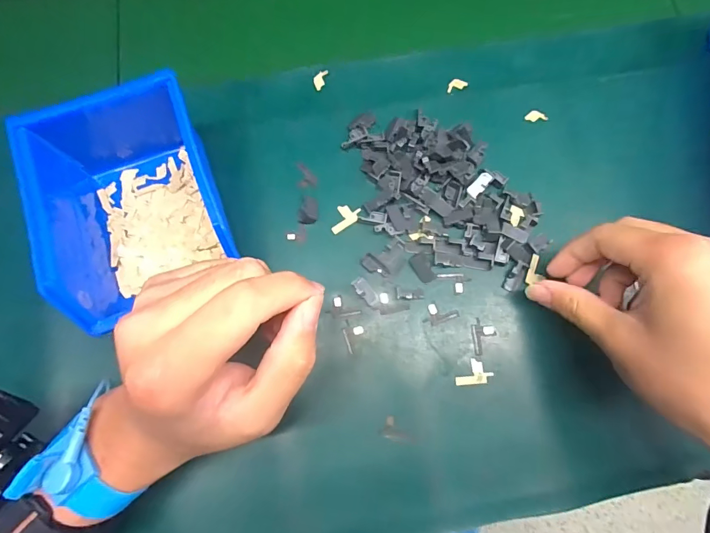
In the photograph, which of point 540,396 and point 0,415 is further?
point 540,396

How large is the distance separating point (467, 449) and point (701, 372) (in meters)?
0.143

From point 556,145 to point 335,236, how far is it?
0.636 feet

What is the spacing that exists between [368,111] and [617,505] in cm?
102.6

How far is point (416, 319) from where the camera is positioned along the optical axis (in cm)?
29.8

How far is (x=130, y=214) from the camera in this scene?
0.311 metres

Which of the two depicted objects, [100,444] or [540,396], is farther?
[540,396]

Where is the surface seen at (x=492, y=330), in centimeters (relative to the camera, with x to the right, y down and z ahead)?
(10.0, 4.6, 29.7)

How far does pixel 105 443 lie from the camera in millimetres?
214

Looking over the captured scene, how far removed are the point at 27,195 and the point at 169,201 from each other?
0.087 meters

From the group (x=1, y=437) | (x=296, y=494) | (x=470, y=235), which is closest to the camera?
(x=1, y=437)

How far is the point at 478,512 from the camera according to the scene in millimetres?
273

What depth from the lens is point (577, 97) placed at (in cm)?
33.7

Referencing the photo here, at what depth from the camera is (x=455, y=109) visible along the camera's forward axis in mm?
339

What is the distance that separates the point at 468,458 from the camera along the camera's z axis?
0.279m

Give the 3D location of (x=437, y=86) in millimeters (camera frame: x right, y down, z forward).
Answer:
(68, -149, 341)

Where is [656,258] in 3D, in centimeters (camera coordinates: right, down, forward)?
(15.4, -0.4, 21.0)

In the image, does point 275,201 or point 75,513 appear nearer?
point 75,513

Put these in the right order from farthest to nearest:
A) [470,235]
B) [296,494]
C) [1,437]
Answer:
[470,235] → [296,494] → [1,437]

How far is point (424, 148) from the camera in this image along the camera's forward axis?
1.047ft

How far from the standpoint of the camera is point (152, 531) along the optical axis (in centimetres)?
26.3

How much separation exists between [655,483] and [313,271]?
27.1 cm

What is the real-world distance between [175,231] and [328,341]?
0.139 m
